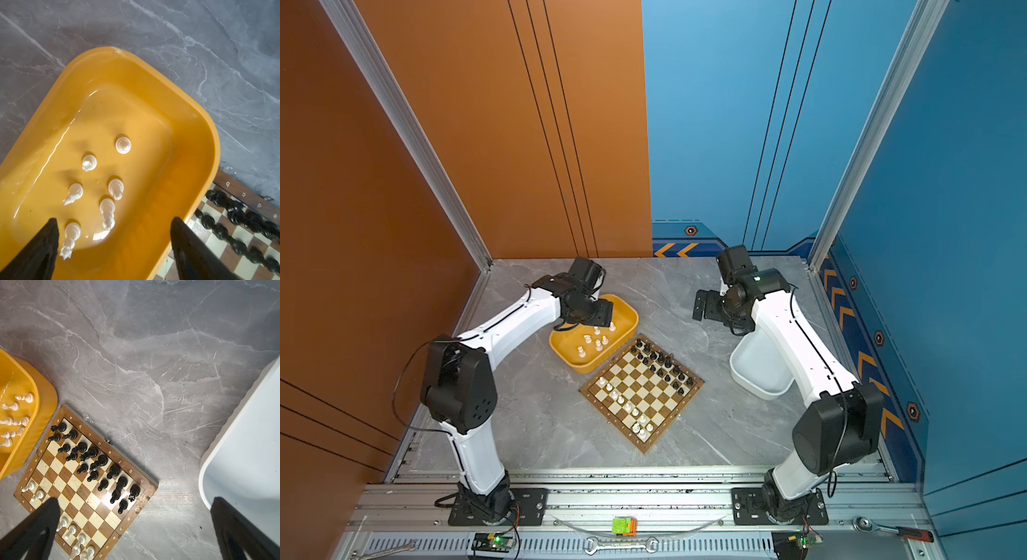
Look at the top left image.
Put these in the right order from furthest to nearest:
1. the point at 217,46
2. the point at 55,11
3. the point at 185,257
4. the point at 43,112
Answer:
the point at 217,46 → the point at 55,11 → the point at 43,112 → the point at 185,257

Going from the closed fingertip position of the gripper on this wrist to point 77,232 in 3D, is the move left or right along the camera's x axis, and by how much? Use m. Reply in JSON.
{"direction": "left", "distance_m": 0.061}

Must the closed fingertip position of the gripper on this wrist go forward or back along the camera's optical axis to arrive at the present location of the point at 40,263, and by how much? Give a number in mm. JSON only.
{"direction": "back", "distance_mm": 27}

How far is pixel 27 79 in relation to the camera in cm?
17.7

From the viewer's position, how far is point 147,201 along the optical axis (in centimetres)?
20.5

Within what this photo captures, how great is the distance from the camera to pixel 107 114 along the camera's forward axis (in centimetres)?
19.5

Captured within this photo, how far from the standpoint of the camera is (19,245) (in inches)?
6.71

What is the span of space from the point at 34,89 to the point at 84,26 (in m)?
0.099

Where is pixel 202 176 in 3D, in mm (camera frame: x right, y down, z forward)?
(58, 32, 162)

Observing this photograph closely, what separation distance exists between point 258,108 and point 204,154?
137 mm

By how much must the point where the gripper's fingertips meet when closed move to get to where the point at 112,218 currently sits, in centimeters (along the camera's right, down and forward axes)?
(-1.4, 2.7, 6.8)

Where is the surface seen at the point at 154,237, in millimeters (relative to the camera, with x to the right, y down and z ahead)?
(13, 93, 165)

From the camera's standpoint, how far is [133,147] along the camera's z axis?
0.203 metres

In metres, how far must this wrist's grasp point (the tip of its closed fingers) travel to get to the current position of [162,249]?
0.080

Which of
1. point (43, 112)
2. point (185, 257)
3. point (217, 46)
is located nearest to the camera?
point (185, 257)

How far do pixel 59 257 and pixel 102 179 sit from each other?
0.107 meters

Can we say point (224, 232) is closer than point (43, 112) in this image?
No

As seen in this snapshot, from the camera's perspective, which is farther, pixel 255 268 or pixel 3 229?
pixel 255 268

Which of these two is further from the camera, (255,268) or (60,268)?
(255,268)

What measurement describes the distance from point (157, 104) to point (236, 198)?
15.4 centimetres

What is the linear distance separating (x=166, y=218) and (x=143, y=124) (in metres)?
0.103

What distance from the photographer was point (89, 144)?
0.192 metres

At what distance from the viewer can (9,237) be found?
0.543 ft

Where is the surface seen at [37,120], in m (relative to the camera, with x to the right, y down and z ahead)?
(-0.088, -0.015, 0.122)

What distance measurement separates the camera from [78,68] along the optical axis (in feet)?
0.433

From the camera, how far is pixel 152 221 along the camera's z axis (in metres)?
0.183

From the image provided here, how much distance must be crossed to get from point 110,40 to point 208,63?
0.135 metres
